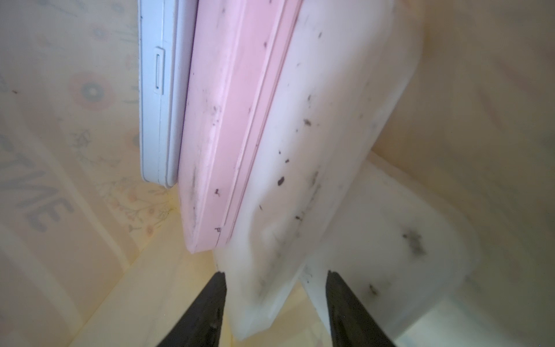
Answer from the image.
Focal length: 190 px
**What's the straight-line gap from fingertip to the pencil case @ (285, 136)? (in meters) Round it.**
0.07

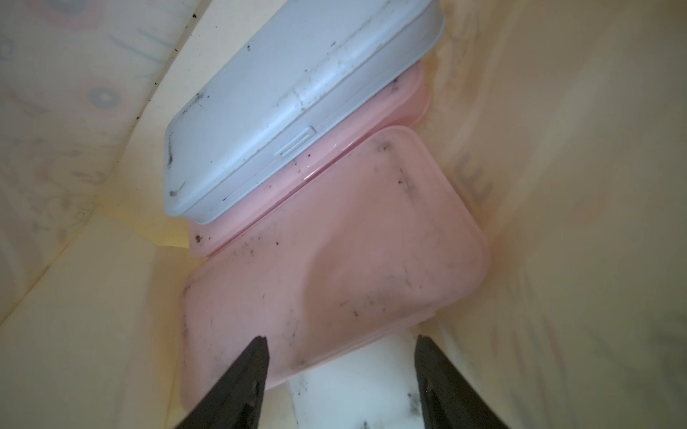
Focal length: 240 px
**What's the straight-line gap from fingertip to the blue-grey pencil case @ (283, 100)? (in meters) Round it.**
0.11

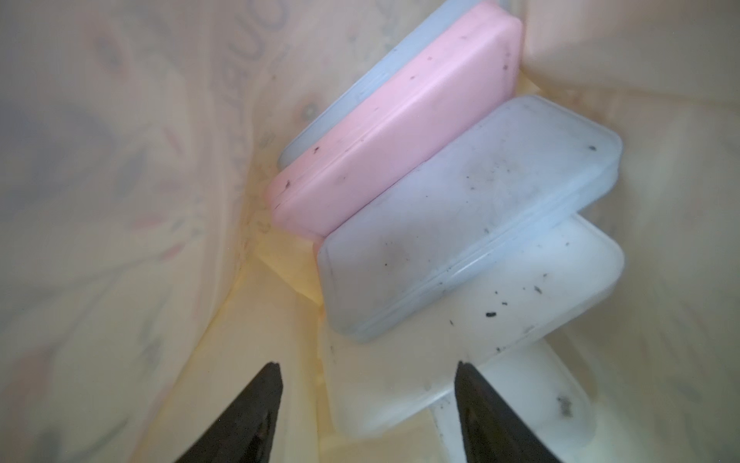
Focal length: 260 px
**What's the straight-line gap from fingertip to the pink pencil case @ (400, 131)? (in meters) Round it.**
0.14

